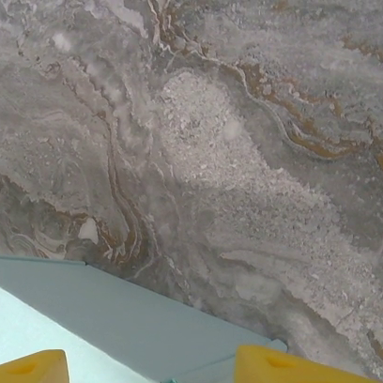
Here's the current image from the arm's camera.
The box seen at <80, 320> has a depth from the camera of 14.6 centimetres.
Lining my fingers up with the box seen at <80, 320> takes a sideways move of 2.7 centimetres left.
